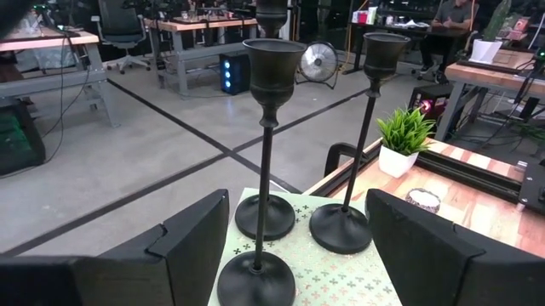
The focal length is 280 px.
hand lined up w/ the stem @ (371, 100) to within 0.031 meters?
No

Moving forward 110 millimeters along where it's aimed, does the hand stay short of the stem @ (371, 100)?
Yes

